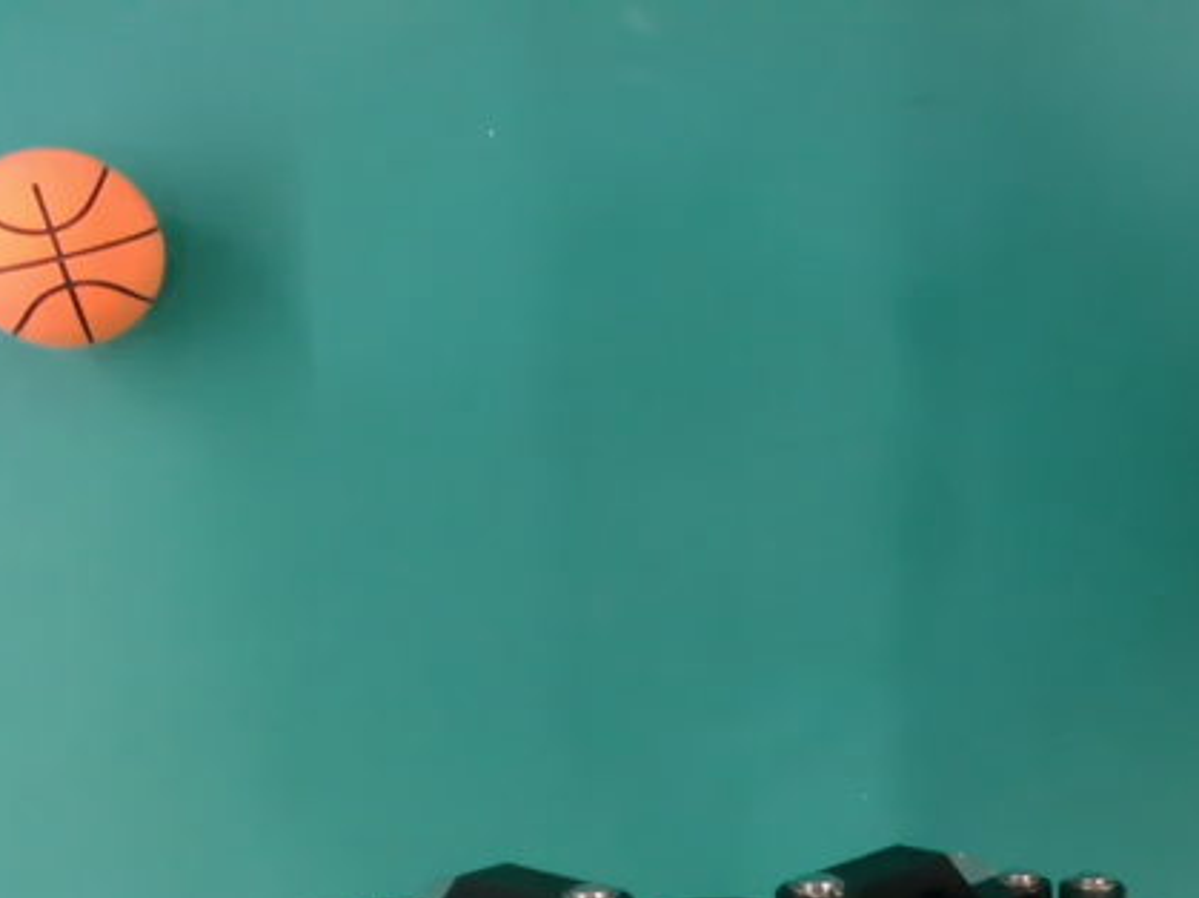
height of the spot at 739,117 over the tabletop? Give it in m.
approx. 0.000 m
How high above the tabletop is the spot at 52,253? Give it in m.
approx. 0.055 m
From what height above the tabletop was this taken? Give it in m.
approx. 0.446 m
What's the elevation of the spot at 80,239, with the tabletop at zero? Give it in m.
approx. 0.052 m
